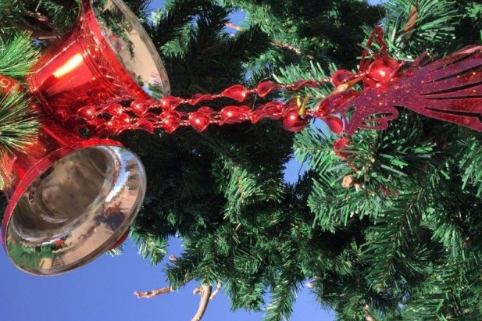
### Could you work out the distance between the bell mouth seen at (73, 208) and the hanging ornament seen at (133, 93)?
About 9.4 cm, straight-line.

### What's the span of the bell mouth seen at (73, 208) along its longest direction?
That's around 10.7 cm.

